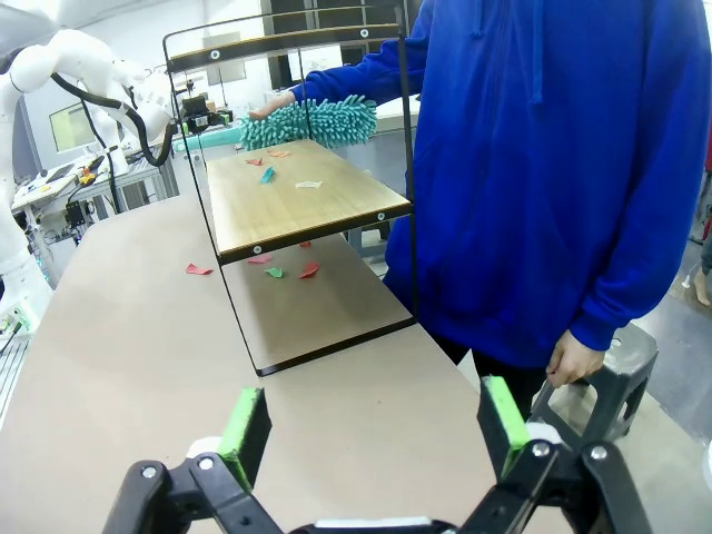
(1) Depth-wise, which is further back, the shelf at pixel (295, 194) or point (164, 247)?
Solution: point (164, 247)
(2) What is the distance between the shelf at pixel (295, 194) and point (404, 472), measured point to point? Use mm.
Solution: about 327 millimetres
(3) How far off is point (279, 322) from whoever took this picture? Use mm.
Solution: about 524 millimetres
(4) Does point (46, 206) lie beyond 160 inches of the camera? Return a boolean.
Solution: false
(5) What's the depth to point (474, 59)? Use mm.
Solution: about 422 millimetres
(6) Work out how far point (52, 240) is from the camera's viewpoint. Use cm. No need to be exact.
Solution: about 201 centimetres
